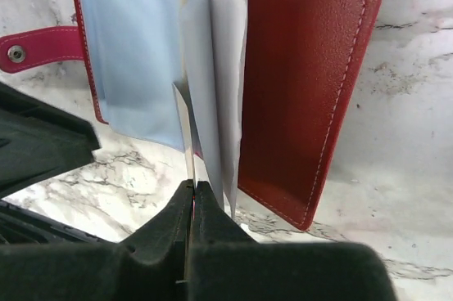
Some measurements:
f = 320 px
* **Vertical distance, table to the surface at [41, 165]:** 74 mm
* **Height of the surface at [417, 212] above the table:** 0 mm
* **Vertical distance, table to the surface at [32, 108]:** 57 mm
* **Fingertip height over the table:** 44 mm
